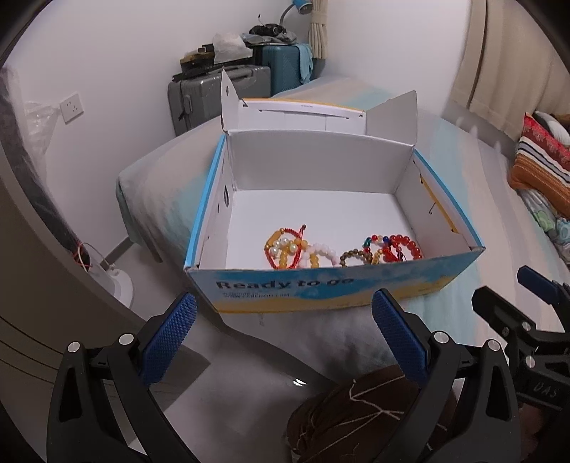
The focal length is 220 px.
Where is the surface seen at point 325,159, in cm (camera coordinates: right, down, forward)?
(7.1, -12.7, 35.2)

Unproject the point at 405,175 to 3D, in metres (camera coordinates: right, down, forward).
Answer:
(0.238, -0.116, 0.370)

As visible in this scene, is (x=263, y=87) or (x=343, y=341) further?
(x=263, y=87)

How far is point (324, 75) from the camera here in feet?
3.858

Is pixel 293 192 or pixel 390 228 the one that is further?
pixel 293 192

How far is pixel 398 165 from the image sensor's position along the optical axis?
0.360m

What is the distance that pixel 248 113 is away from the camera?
49.0 cm

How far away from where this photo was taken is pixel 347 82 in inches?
40.62

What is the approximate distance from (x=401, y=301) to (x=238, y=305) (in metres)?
0.223

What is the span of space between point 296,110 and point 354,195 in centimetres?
27.8

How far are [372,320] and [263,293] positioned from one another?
16.0cm

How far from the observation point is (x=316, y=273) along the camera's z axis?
0.177 m

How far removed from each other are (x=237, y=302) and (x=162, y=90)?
3.262 feet

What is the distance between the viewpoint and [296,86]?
3.489 ft

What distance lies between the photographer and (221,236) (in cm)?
28.8

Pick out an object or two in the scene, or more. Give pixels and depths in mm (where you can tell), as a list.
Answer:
- brown round cushion [356,409]
- red bead bracelet [405,241]
- open blue-and-yellow cardboard box [320,290]: 207 mm
- brown bead bracelet [354,253]

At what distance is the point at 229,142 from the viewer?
31.3 centimetres

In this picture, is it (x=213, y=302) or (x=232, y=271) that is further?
(x=213, y=302)
